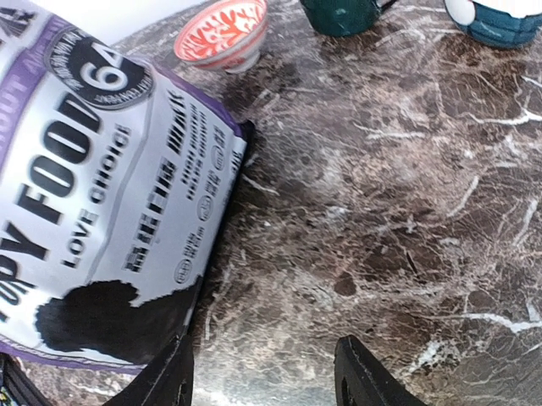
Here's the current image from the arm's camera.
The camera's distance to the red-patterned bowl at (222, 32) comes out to 12.6 in.
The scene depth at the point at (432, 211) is 7.3 in.
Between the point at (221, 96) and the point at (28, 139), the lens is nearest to the point at (28, 139).
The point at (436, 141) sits 7.8 in from the camera.
